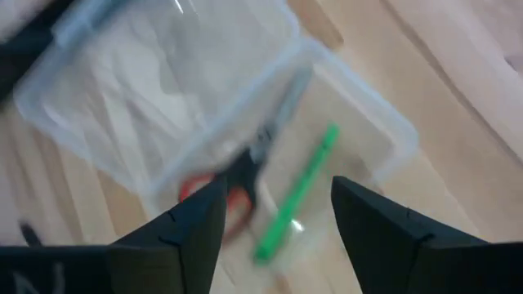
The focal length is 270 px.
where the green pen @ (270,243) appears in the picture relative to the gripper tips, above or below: below
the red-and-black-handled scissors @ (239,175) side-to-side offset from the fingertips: 3 cm to the left
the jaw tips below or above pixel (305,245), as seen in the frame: above
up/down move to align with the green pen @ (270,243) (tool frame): 11 cm down
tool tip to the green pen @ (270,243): 15 cm
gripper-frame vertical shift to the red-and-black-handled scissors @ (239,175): 6 cm down
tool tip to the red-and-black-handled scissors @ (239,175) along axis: 13 cm
